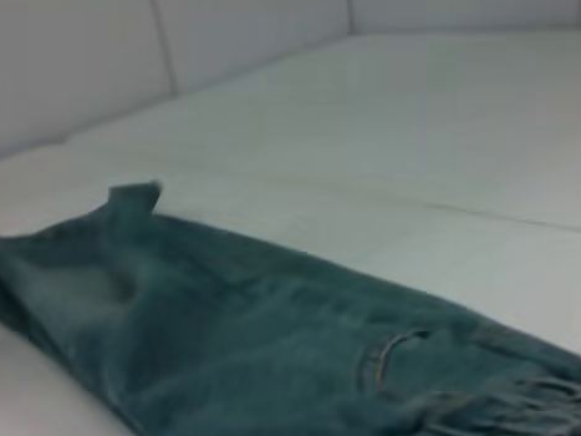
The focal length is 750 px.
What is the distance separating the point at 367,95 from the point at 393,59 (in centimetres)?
20.2

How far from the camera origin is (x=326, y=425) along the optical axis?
264 mm

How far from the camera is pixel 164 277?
1.419 ft

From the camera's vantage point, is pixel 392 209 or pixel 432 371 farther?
pixel 392 209

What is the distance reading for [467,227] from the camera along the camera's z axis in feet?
1.68

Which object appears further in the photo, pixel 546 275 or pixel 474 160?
pixel 474 160

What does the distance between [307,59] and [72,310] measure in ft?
2.78

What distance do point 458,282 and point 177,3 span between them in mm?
729

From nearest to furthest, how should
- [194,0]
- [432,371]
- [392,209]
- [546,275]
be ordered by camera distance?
[432,371], [546,275], [392,209], [194,0]

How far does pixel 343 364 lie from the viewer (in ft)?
1.05

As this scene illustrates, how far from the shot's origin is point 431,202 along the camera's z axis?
56.4 cm

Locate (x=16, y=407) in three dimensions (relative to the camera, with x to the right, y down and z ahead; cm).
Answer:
(-14.0, 9.7, 38.4)

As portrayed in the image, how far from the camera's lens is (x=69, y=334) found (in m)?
0.39

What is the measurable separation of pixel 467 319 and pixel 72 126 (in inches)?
28.34

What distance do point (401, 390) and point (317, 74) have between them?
0.82 metres

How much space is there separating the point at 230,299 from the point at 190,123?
0.51m

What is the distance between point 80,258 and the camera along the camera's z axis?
532 millimetres

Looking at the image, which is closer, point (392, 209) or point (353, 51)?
point (392, 209)

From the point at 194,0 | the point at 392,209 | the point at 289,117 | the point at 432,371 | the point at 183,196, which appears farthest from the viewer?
the point at 194,0

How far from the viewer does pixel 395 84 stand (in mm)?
945

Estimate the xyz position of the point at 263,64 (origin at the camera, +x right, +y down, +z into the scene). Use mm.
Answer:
(-42, -237, 1167)

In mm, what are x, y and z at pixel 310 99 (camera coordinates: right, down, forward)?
(25, -147, 939)

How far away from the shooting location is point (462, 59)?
40.15 inches
